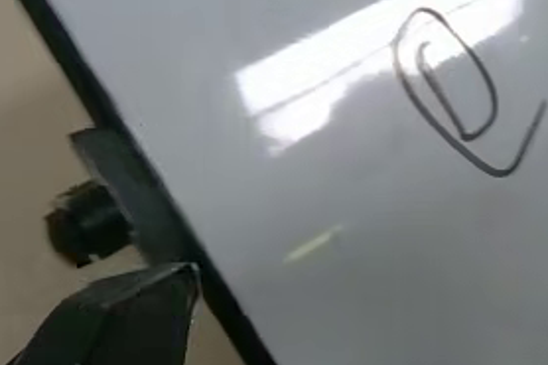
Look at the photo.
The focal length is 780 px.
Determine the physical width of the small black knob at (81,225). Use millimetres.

13 millimetres

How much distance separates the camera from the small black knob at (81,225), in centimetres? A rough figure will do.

13 centimetres

